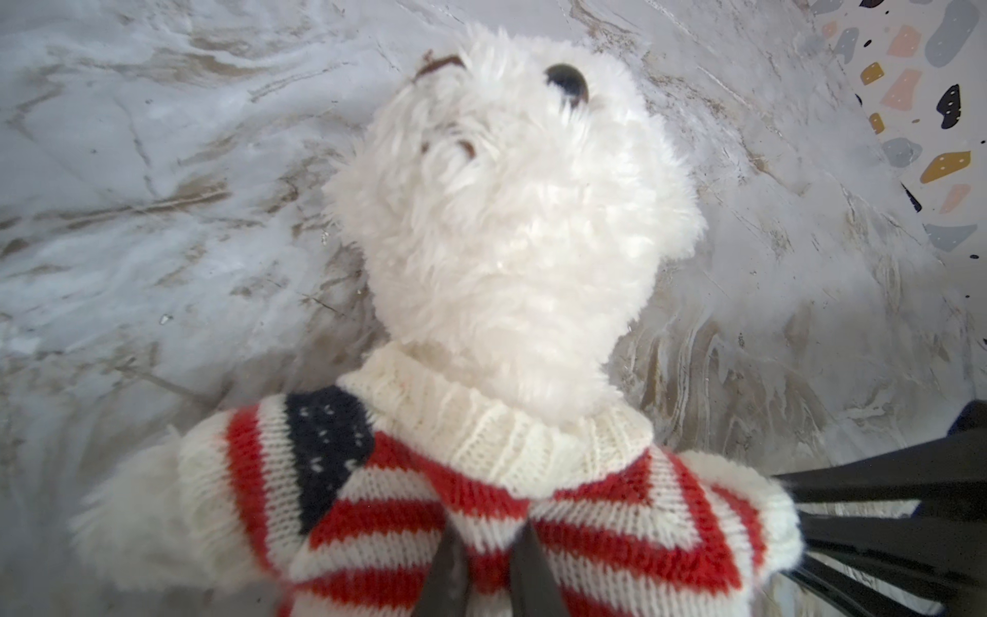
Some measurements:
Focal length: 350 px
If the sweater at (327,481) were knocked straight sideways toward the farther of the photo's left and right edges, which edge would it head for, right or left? Right.
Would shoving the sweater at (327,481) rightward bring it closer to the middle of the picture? Yes.
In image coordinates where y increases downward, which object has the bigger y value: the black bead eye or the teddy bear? The teddy bear.
